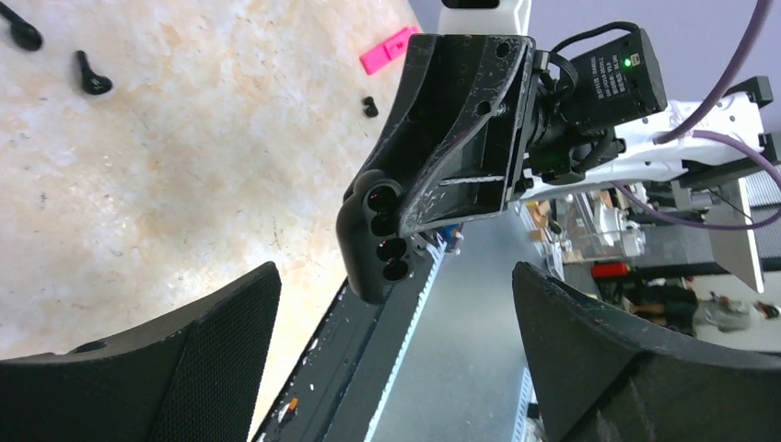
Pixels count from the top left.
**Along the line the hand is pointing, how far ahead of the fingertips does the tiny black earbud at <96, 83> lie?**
roughly 16.3cm

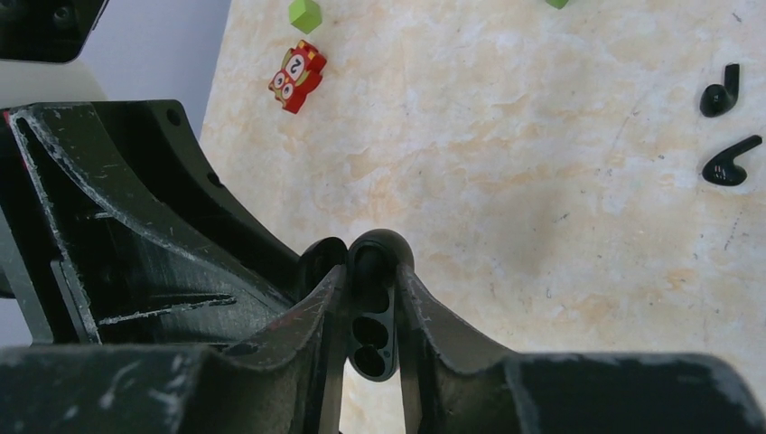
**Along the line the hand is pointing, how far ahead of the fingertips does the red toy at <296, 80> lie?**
roughly 30.8cm

